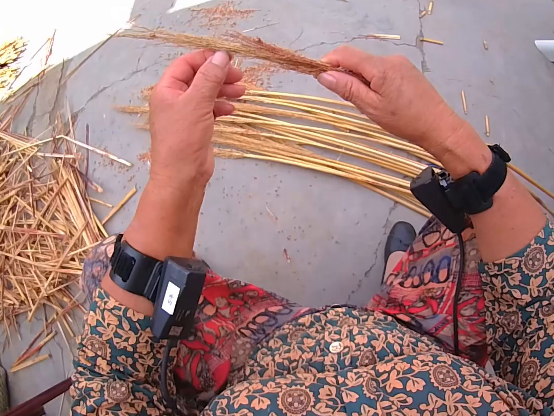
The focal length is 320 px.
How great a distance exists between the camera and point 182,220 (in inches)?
10.05

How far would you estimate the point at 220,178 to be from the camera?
763 mm

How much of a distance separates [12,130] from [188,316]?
1.197 meters

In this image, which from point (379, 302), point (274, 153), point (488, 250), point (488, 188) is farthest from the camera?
point (274, 153)

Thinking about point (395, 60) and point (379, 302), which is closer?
point (395, 60)

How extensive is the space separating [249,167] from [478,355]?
2.052ft

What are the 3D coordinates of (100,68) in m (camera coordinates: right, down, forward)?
(-0.583, -0.484, 0.872)

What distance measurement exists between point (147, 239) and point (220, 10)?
0.909 metres

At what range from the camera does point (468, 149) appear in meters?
0.224

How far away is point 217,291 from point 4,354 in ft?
3.615

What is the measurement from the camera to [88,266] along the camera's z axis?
0.296 m

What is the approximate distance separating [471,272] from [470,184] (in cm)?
12.4

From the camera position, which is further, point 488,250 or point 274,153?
point 274,153

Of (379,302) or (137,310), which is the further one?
(379,302)

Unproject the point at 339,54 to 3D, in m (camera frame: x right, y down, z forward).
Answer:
(0.055, -0.133, 0.248)

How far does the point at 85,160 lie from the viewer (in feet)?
2.689

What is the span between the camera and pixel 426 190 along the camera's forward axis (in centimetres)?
28.9

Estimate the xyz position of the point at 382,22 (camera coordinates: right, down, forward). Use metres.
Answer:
(0.326, -0.567, 0.804)

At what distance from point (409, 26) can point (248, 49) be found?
2.689 feet

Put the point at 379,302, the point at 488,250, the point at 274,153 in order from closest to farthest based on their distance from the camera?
the point at 488,250 → the point at 379,302 → the point at 274,153

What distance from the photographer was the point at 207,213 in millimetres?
765

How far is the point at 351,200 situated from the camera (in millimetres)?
732

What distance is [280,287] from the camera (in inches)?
28.21
